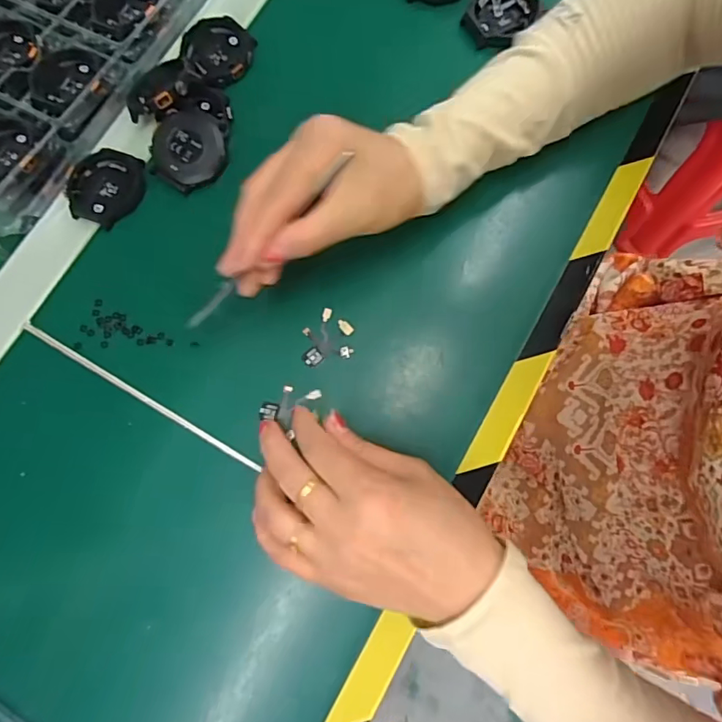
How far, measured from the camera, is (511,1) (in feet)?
1.15

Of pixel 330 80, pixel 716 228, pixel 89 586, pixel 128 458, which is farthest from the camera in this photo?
pixel 716 228

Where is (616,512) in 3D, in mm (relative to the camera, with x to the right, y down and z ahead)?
(190, 112, 360)

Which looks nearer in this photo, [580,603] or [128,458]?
[580,603]

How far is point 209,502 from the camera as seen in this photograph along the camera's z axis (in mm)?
554

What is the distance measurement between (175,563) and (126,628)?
70 millimetres

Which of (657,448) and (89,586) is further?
(89,586)

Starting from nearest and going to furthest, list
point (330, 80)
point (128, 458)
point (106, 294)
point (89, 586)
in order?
point (106, 294), point (330, 80), point (89, 586), point (128, 458)

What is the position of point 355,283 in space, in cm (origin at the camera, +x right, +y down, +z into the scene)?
(-0.4, -4.9, 30.7)

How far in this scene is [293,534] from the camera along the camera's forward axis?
23.6cm

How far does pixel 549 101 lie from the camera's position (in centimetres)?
27.8

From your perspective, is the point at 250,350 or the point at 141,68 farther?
the point at 141,68

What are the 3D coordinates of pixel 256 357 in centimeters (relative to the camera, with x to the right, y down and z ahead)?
(-6.5, -0.2, 30.2)

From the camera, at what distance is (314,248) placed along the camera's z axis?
0.26m

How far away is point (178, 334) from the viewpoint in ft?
1.01

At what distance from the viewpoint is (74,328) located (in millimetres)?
313

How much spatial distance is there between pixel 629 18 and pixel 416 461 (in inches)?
10.51

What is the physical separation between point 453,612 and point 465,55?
0.38 m

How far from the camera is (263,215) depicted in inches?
9.69

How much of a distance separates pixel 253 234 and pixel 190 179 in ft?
0.36

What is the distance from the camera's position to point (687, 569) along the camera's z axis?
13.04 inches

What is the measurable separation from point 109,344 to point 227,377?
81 millimetres

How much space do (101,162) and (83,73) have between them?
0.07m
